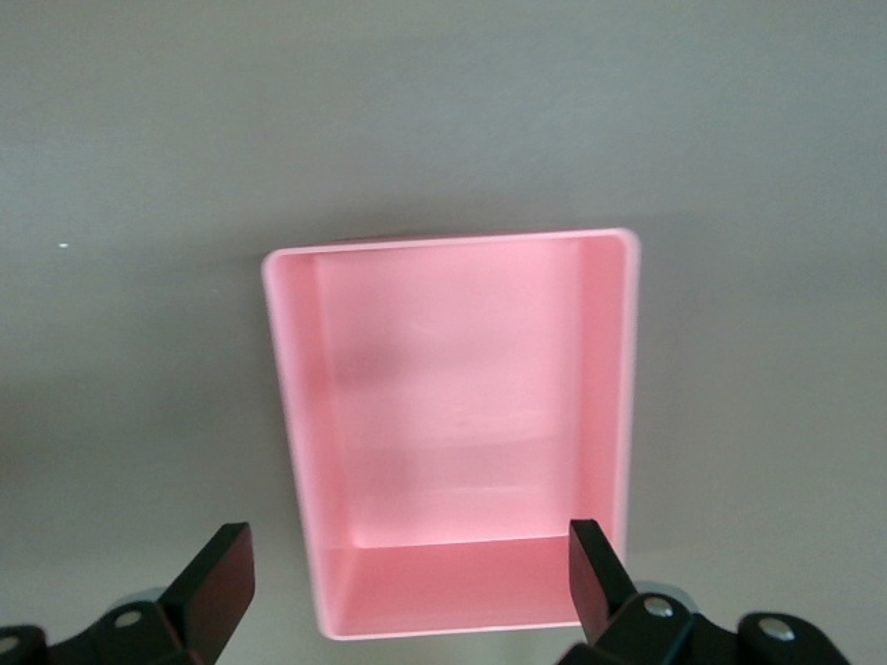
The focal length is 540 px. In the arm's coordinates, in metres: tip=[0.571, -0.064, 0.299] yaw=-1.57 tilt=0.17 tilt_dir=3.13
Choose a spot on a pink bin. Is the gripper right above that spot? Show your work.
Pink bin: at (453, 370)
Spot straight below the gripper: (430, 303)
Error right in the picture ≈ 0.019 m
Error up in the picture ≈ -0.061 m
Picture right, in the arm's axes = (cos(yaw), sin(yaw)) = (cos(-1.57), sin(-1.57)) = (0.001, -1.000)
Picture up, in the arm's axes = (-sin(yaw), cos(yaw)) = (1.000, 0.001)
Move = error right × picture right + error up × picture up = 0.019 × (0.001, -1.000) + (-0.061) × (1.000, 0.001) = (-0.061, -0.019) m
Target = tip + move = (0.571, -0.064) + (-0.061, -0.019) = (0.510, -0.083) m
Length of the move = √((-0.061)² + (-0.019)²) = 0.064 m
Lined up (within 0.02 m)? 0.064 ≥ 0.02, so no
